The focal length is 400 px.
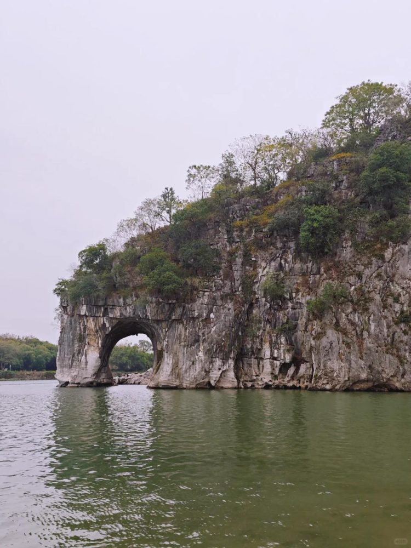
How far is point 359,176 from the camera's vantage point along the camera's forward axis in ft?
130

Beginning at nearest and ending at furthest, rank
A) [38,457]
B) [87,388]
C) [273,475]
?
[273,475] → [38,457] → [87,388]

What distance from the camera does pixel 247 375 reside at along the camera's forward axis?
40312 mm

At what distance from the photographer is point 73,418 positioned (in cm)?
1939

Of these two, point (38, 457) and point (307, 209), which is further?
point (307, 209)

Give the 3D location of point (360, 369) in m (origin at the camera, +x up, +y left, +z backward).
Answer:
(-7.97, -12.98, -33.56)

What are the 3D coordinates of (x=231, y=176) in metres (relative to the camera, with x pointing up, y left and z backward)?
(12.40, -3.30, -50.75)

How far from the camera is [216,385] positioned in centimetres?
4031

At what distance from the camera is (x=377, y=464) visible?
993 cm

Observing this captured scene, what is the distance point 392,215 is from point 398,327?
10608mm

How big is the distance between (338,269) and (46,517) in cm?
3425

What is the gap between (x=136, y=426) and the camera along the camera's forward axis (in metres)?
16.7

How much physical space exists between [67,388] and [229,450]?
40.3m

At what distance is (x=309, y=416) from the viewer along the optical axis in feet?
59.7

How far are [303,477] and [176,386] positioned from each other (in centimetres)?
3351

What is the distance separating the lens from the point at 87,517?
7125 mm

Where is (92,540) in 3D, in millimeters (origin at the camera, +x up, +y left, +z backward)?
(-4133, 1746, -6207)

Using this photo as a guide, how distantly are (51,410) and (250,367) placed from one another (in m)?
21.7

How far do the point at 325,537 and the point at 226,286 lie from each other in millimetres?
37268

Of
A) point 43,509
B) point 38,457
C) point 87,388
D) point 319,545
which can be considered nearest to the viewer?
point 319,545

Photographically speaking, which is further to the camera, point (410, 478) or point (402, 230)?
point (402, 230)

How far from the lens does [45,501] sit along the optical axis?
26.1 ft

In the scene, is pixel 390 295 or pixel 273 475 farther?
pixel 390 295
